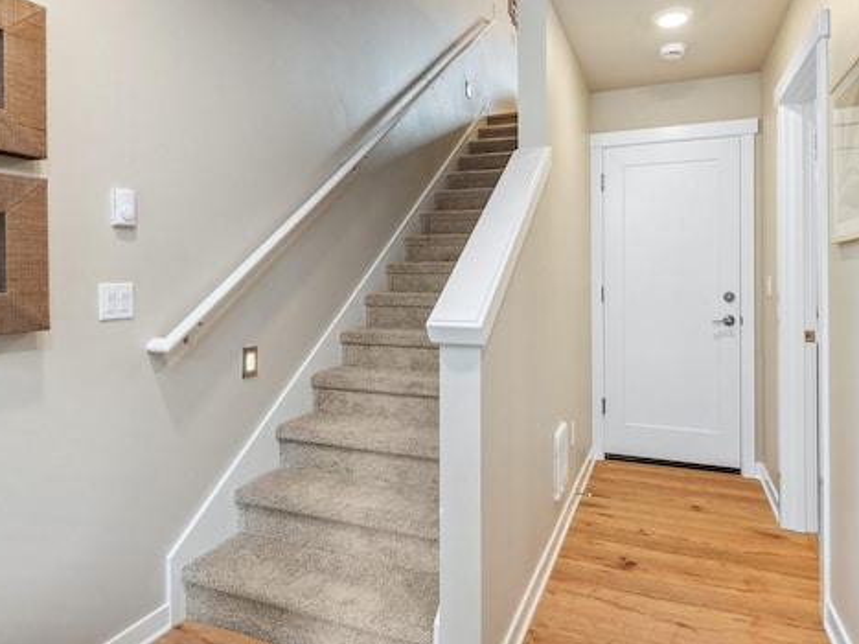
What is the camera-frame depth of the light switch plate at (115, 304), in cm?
165.6
